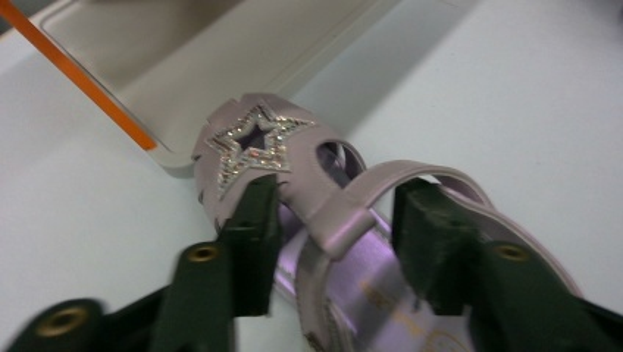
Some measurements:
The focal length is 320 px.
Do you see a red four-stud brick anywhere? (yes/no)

no

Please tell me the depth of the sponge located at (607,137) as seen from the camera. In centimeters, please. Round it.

No sponge in view, so I can't say.

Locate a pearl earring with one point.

I don't see any pearl earring in this image.

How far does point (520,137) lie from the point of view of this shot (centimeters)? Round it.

16cm, roughly.

